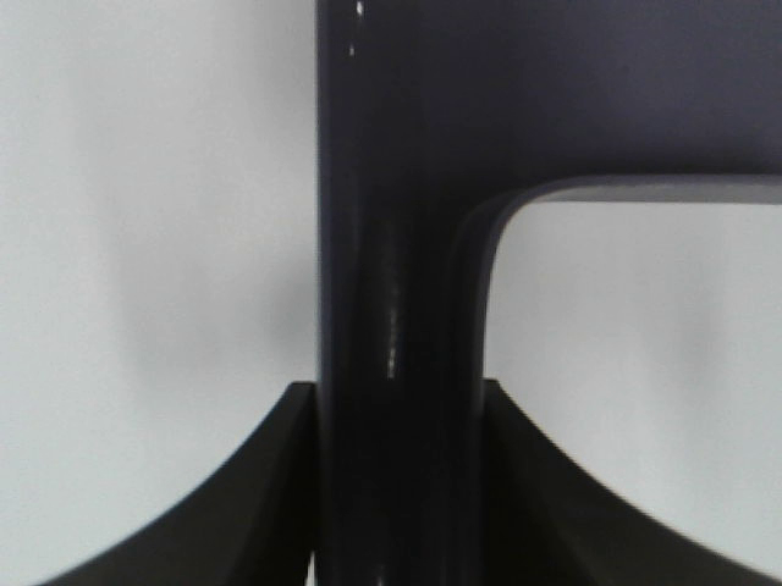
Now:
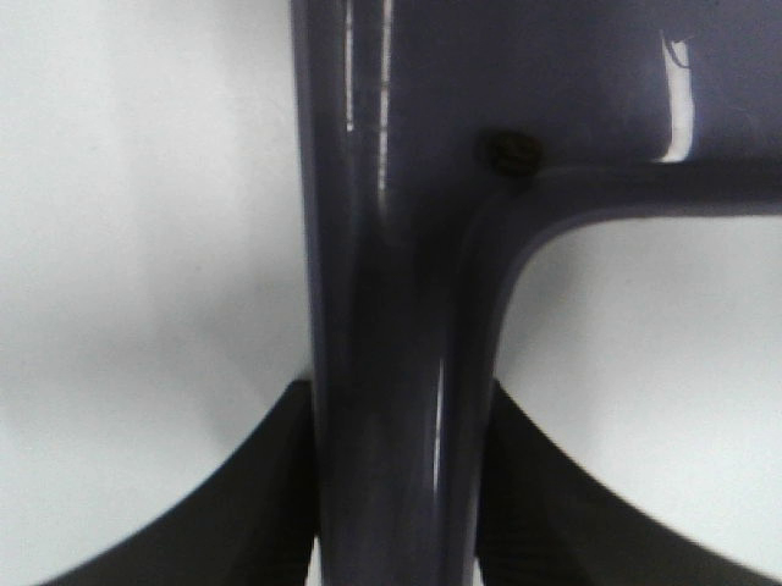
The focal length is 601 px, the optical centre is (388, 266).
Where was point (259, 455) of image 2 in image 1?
on the gripper
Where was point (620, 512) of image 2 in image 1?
on the gripper
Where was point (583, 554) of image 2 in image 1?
on the gripper
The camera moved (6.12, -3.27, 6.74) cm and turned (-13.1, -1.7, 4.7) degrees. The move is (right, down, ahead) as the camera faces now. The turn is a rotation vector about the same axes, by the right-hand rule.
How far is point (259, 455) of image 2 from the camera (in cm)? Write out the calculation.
In image 1: it moves with the camera, so can't triangulate
Estimated depth: about 8.8 cm
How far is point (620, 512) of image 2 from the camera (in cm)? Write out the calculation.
In image 1: it moves with the camera, so can't triangulate
Estimated depth: about 7.4 cm
